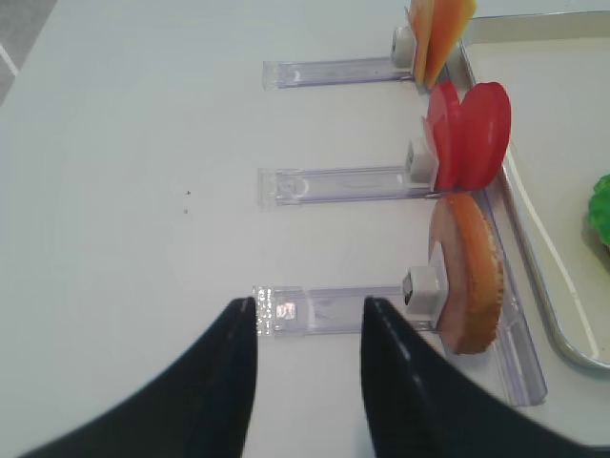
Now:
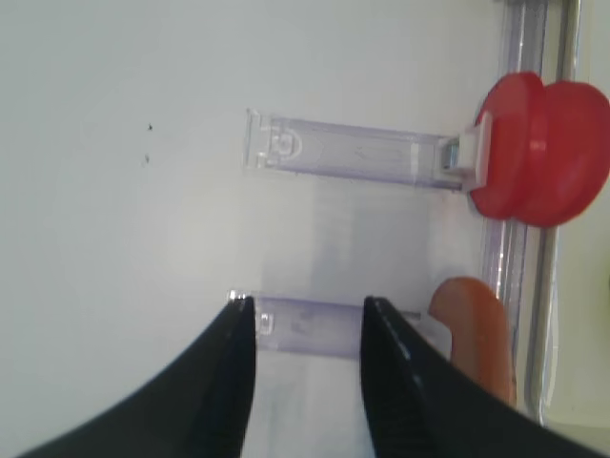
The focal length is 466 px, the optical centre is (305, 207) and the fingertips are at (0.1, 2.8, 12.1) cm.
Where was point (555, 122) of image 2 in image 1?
[472, 110]
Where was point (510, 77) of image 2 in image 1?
[435, 95]
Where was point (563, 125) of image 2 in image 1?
[476, 106]
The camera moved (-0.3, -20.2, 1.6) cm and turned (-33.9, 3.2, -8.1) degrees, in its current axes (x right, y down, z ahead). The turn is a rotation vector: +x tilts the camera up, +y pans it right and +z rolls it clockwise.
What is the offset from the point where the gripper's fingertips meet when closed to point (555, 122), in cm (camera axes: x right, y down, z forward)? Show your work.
In image 1: (472, 110)
Lens distortion: small
Without the rotation = (472, 110) rotated by (33.9, -3.2, 8.1) degrees = (538, -222)
Disparity in y = -222 - 122 = -344 px
Pixels from centre = -222 - 207 = -429 px
Depth = (focal length × move down - pixels from centre × move ahead) / disparity = (466 × (-20.2) - (-429) × 1.6) / (-344) = (-9413.2 - (-686.4)) / (-344) = -8726.8 / (-344) = 25.4 cm
Right of the camera ≈ 13.5 cm
Down from the camera ≈ -4.6 cm
Offset = (right, down, depth) - fingertips = (13.5, -4.6, 25.4) - (0.1, 2.8, 12.1) = (13.4, -7.4, 13.3) cm
Between the fingers? no
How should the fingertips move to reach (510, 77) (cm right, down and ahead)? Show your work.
In image 1: (435, 95)
Lens distortion: small
Without the rotation = (435, 95) rotated by (33.9, -3.2, 8.1) degrees = (498, -260)
Disparity in y = -260 - 77 = -337 px
Pixels from centre = -260 - 207 = -467 px
Depth = (focal length × move down - pixels from centre × move ahead) / disparity = (466 × (-20.2) - (-467) × 1.6) / (-337) = (-9413.2 - (-747.2)) / (-337) = -8666 / (-337) = 25.7 cm
Right of the camera = (x - centre x) × depth / focal length = (510 - 305) × 25.7 / 466 = 11.3 cm
Down from the camera = (y - centre y) × depth / focal length = (77 - 207) × 25.7 / 466 = -7.2 cm
Offset = (right, down, depth) - fingertips = (11.3, -7.2, 25.7) - (0.1, 2.8, 12.1) = (11.2, -10.0, 13.6) cm
Between the fingers? no
